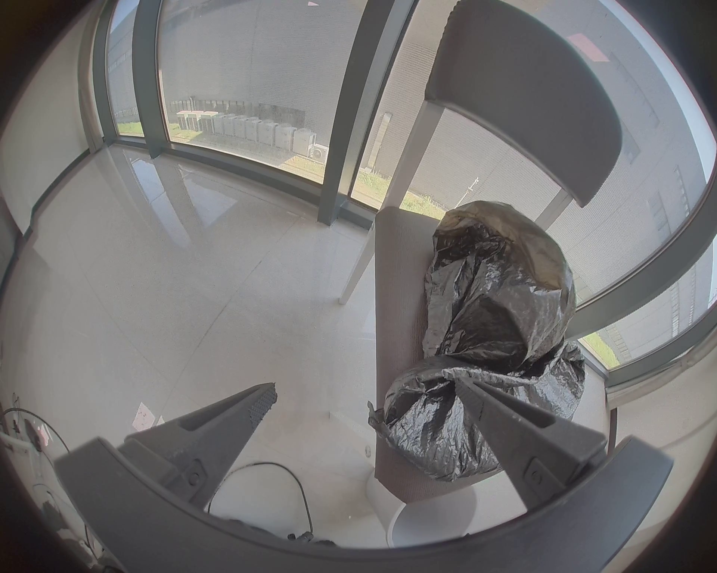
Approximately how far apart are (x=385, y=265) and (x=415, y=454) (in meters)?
0.186

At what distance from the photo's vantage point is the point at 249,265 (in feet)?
2.091

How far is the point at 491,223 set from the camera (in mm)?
183

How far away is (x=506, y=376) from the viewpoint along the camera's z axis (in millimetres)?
123

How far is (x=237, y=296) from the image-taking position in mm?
575

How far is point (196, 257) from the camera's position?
1.933 feet

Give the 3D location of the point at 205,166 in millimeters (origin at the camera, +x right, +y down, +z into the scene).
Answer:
(-903, -717, 830)

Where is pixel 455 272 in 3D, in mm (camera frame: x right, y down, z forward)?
(100, -16, 186)

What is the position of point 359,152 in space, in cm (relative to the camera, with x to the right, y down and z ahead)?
(0.1, -48.7, 61.0)

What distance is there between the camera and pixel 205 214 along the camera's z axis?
2.238 feet

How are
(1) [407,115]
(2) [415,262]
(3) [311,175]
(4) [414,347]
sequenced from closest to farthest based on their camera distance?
(4) [414,347] < (2) [415,262] < (1) [407,115] < (3) [311,175]

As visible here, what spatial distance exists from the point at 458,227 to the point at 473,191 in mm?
588

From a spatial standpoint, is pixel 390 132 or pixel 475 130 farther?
pixel 390 132

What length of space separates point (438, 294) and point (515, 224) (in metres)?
0.118

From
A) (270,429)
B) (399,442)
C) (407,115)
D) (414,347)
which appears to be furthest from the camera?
(407,115)

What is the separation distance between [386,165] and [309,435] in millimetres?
952

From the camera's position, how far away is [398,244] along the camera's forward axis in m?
0.240

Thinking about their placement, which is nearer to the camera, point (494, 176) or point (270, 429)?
point (270, 429)

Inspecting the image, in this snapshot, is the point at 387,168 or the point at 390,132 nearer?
the point at 390,132

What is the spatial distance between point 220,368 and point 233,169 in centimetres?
96.4

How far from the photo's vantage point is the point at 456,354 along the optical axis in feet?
0.483

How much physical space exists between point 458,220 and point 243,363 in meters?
0.612

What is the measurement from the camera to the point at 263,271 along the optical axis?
642 millimetres
